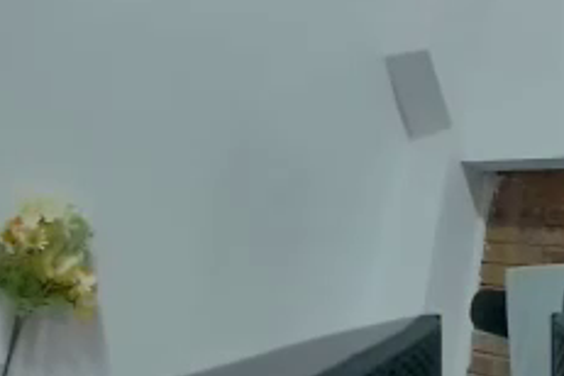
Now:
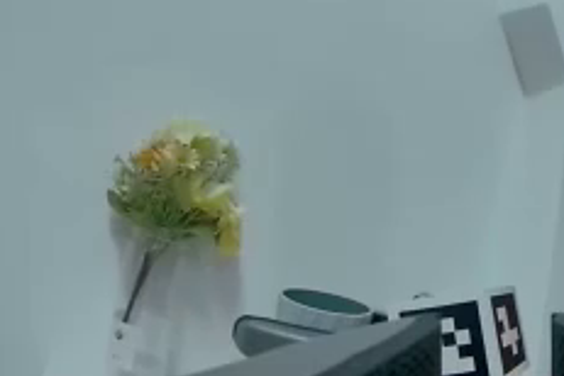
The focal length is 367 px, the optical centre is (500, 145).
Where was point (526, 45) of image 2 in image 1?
[410, 89]
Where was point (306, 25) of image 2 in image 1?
[162, 85]
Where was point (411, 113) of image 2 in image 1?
[274, 167]
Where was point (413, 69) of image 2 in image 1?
[279, 122]
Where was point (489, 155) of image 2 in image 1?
[364, 202]
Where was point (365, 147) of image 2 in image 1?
[222, 205]
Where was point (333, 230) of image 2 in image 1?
[190, 288]
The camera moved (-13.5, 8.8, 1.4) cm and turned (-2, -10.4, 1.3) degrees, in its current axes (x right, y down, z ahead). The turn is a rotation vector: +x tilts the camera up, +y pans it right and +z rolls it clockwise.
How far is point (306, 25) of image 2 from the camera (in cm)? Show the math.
Match in image 1: (162, 85)
Lens distortion: too large to triangulate
Estimated depth ≈ 52.2 cm
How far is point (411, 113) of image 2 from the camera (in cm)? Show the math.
Match in image 1: (274, 167)
Lens distortion: too large to triangulate
Estimated depth ≈ 68.9 cm
